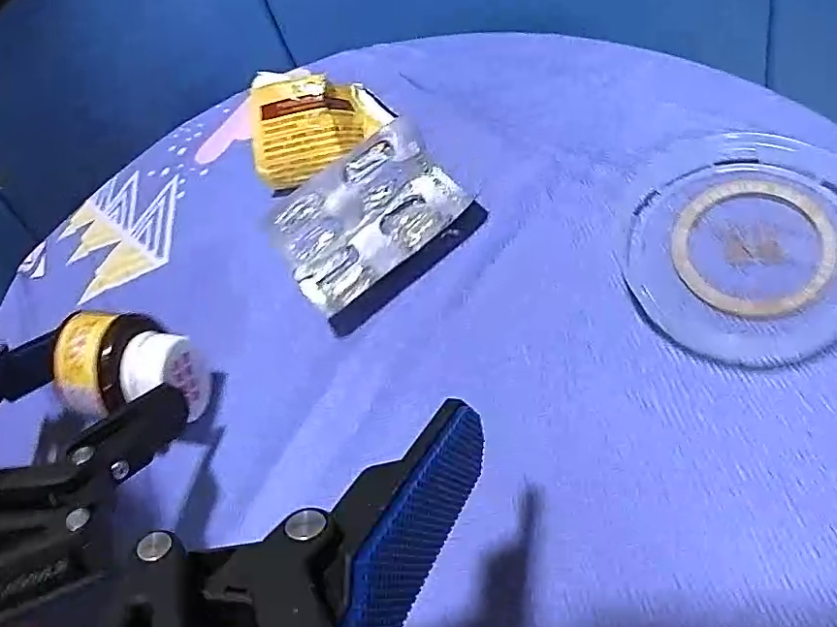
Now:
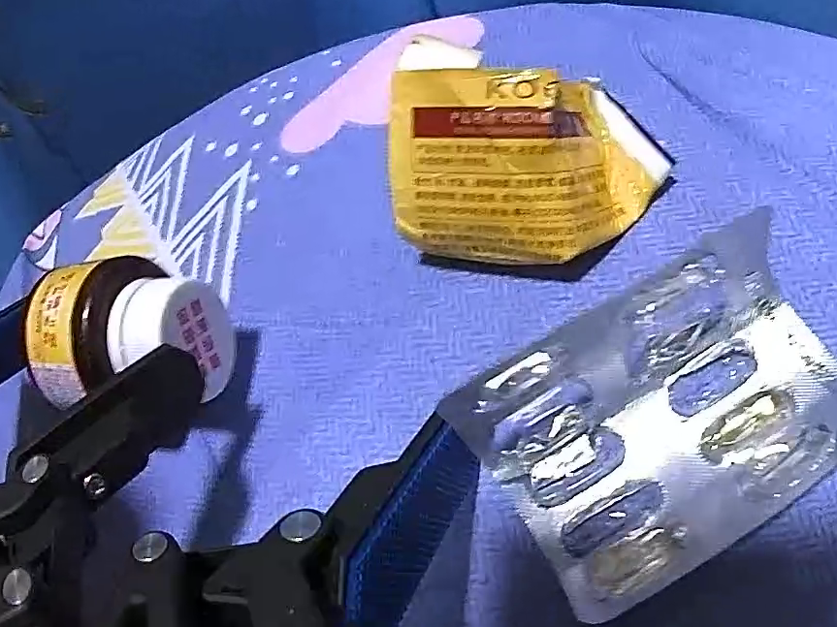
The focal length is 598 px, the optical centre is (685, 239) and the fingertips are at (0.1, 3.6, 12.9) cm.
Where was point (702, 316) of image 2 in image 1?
[388, 174]
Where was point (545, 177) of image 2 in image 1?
[323, 128]
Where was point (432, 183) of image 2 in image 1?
[271, 143]
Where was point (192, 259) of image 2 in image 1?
[145, 235]
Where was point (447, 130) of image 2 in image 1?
[277, 113]
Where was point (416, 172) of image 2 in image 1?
[264, 139]
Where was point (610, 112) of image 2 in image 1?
[365, 98]
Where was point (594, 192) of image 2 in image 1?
[351, 134]
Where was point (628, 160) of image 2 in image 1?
[371, 119]
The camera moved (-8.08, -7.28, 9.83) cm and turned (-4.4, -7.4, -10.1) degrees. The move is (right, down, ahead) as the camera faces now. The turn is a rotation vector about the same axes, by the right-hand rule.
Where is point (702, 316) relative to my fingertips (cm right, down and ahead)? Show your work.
Match in image 1: (388, 174)
Lens distortion: too large to triangulate
Estimated depth ≈ 11.9 cm
Right of the camera = (x - centre x) · depth / focal length = (702 - 685) · 11.9 / 598 = 0.3 cm
Down from the camera = (y - centre y) · depth / focal length = (316 - 239) · 11.9 / 598 = 1.5 cm
Offset = (right, down, depth) - fingertips = (0.3, 1.5, 11.9) - (0.1, 3.6, 12.9) = (0.2, -2.1, -1.0) cm
Is that point where the fingertips would close? no
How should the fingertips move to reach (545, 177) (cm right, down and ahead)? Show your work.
Match in image 1: (323, 128)
Lens distortion: too large to triangulate
Estimated depth ≈ 12.3 cm
Right of the camera = (x - centre x) · depth / focal length = (545 - 685) · 12.3 / 598 = -2.9 cm
Down from the camera = (y - centre y) · depth / focal length = (177 - 239) · 12.3 / 598 = -1.3 cm
Offset = (right, down, depth) - fingertips = (-2.9, -1.3, 12.3) - (0.1, 3.6, 12.9) = (-3.0, -4.9, -0.6) cm
Is that point where the fingertips would close? no
